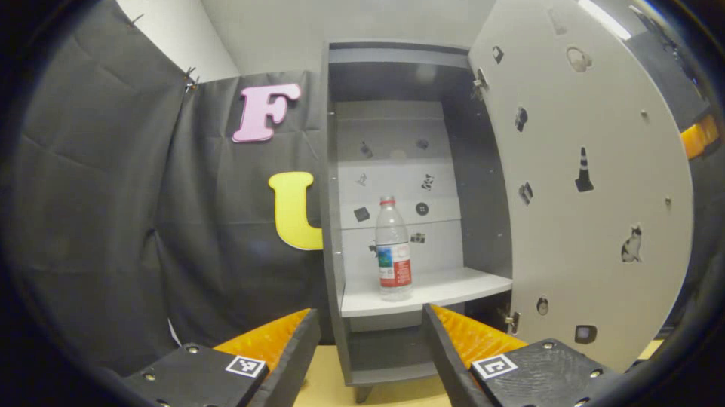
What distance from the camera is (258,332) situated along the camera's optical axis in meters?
0.106

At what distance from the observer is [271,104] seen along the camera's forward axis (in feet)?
3.176

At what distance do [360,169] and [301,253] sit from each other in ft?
1.310

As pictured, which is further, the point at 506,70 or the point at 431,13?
the point at 431,13

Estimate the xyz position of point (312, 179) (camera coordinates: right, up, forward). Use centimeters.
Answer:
(-18.7, 10.0, 88.6)

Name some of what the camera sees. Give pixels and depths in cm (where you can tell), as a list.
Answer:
- shelf (440,289): 50.3 cm
- cabinet (342,216)

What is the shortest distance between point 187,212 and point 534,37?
1.203 meters

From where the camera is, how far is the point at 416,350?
526 mm

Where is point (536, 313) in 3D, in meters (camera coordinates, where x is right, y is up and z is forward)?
(0.325, -0.248, 0.325)

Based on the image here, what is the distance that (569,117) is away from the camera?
241 millimetres

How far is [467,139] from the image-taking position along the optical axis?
0.626 metres

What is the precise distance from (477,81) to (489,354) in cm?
61.9

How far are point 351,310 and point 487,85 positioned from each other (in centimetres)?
63.6

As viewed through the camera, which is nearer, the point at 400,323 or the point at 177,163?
the point at 400,323

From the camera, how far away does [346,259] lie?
2.294 feet

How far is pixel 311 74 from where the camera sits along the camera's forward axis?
105.3cm

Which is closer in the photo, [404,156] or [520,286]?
[520,286]

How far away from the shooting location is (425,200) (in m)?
0.733
